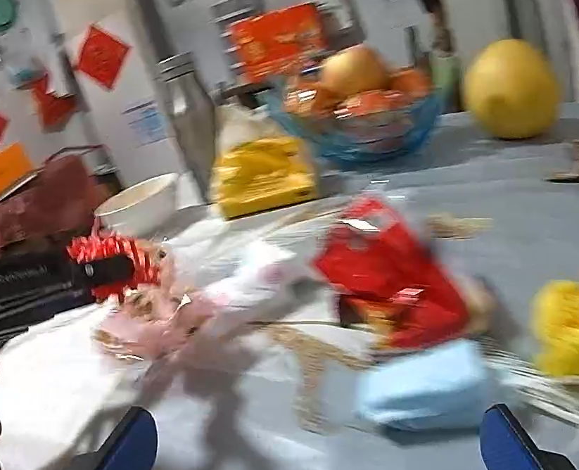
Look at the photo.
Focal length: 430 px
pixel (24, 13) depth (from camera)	235 cm
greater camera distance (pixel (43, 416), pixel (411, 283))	pixel (43, 416)
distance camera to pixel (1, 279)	17 cm
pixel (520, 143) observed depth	49 cm
